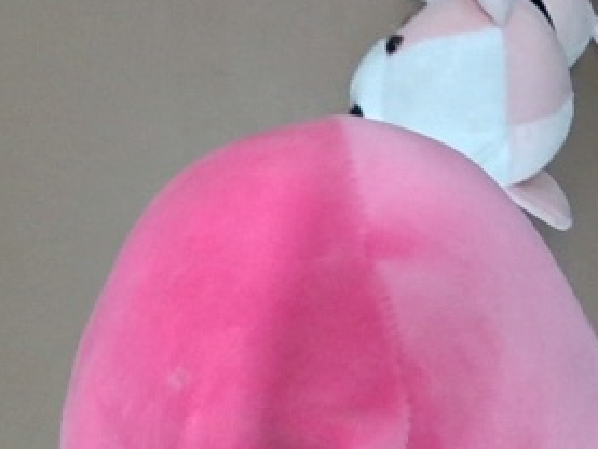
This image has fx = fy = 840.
1. Looking at this photo, what's the depth of the point at column 147, row 219?
[A] 5.3 cm
[B] 18.3 cm
[C] 12.1 cm
[D] 8.0 cm
[B] 18.3 cm
2. Which is the far one, the point at column 29, row 203 or the point at column 510, row 249?
[A] the point at column 29, row 203
[B] the point at column 510, row 249
[A] the point at column 29, row 203
3. How much distance separates the camera from the point at column 121, row 331?
[A] 16.5 cm
[B] 32.2 cm
[A] 16.5 cm
4. what depth is the point at column 201, row 262 at
[A] 80.4 cm
[B] 28.1 cm
[C] 47.5 cm
[D] 16.6 cm
[D] 16.6 cm
5. camera to the point at column 262, row 167 distance pls
[A] 51.7 cm
[B] 30.5 cm
[C] 18.0 cm
[C] 18.0 cm
